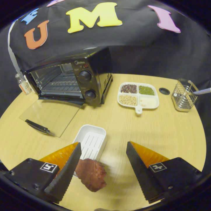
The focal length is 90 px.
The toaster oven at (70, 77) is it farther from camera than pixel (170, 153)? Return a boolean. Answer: True
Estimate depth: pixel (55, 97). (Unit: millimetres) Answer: Close to 377 mm.
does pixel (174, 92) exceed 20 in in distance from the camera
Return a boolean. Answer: False
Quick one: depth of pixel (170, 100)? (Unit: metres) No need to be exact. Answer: Around 0.32 m.
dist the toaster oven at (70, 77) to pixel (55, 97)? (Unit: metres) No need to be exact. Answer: approx 0.16 m
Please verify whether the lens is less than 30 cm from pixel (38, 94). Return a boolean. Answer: False
